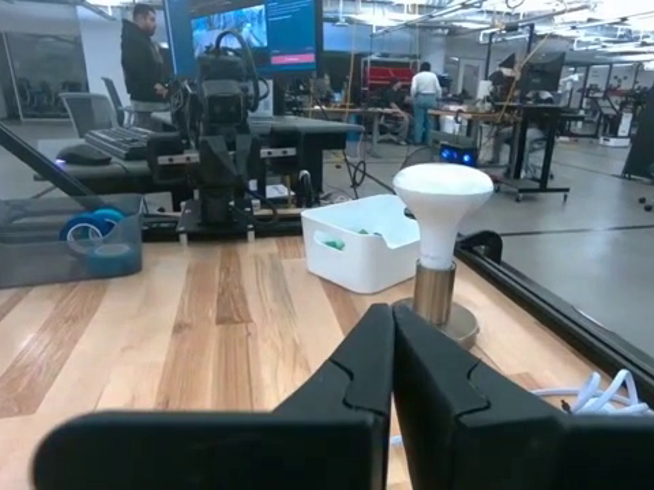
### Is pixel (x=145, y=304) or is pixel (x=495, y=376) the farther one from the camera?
pixel (x=145, y=304)

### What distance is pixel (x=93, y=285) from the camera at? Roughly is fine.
23 inches

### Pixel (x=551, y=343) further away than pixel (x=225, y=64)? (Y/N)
N

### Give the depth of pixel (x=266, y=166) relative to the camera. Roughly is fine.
23 inches

